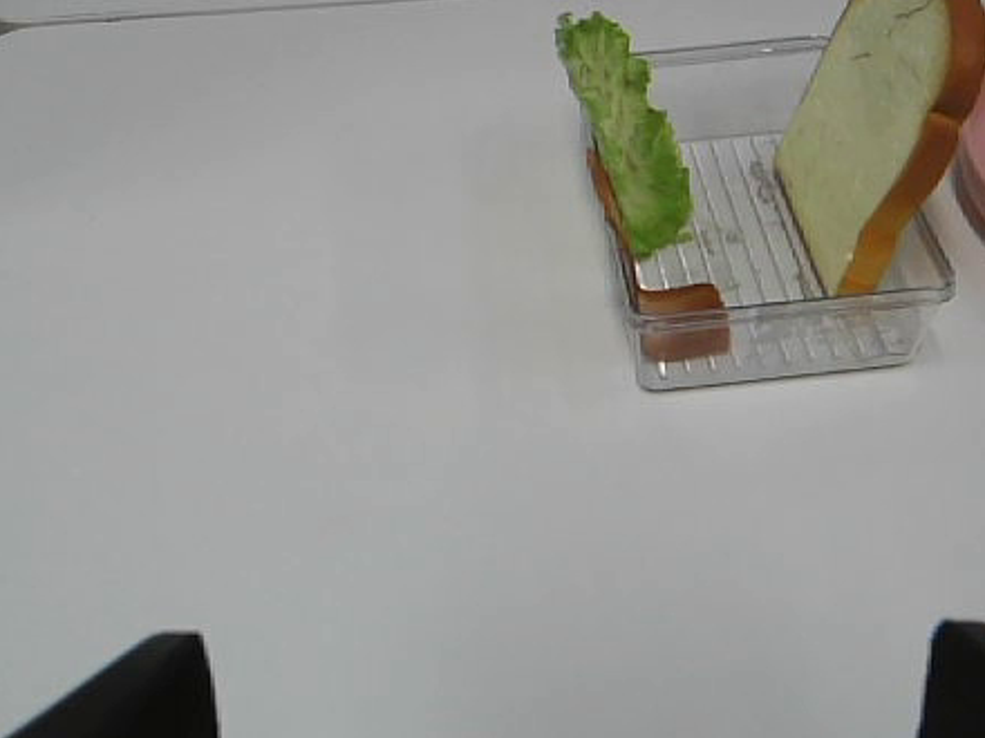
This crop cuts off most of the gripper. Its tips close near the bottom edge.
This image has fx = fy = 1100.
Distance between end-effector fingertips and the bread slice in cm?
Approx. 40.1 cm.
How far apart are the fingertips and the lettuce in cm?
Approx. 43.5 cm.
